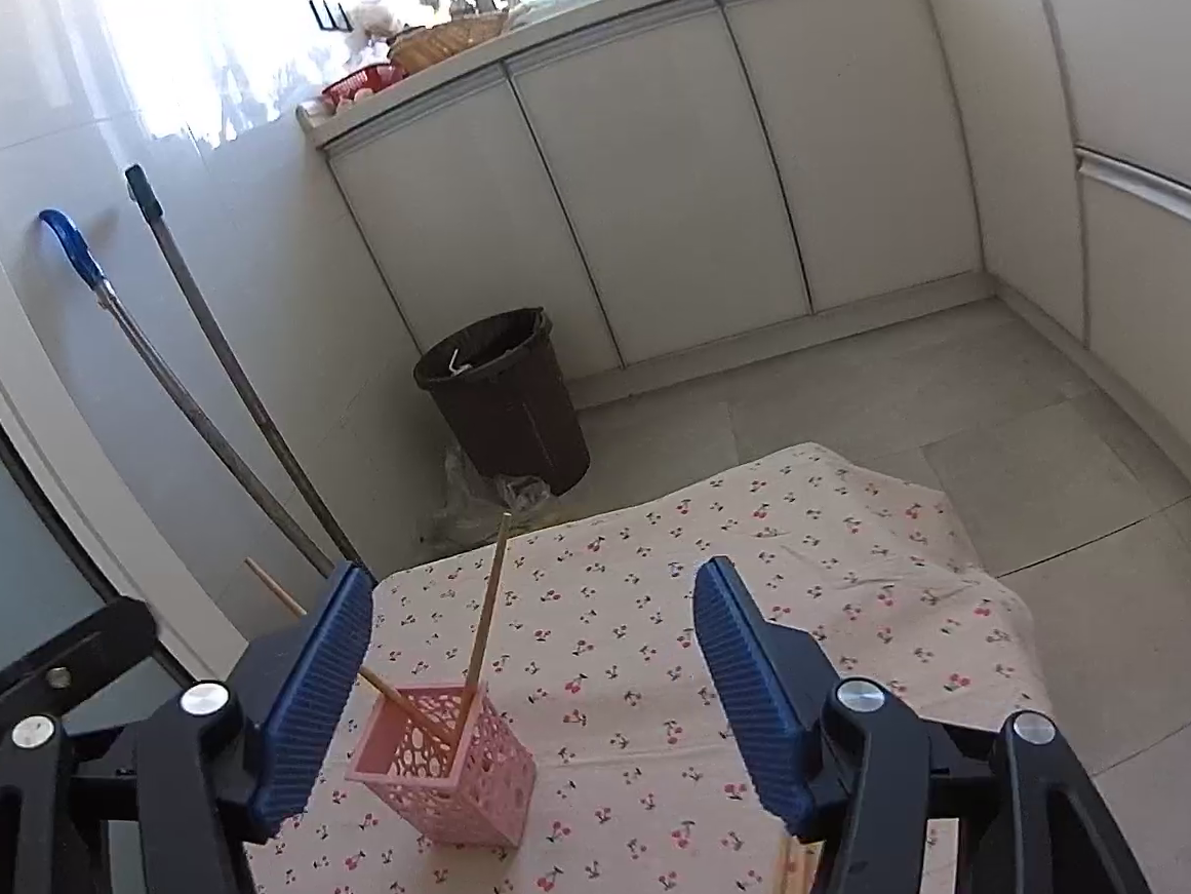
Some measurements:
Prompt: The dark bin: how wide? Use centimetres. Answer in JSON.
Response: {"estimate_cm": 21.1}

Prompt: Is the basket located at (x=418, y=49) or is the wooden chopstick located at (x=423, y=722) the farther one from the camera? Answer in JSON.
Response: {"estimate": "basket"}

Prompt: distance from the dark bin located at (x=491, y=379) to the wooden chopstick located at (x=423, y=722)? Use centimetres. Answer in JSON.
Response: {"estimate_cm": 69.7}

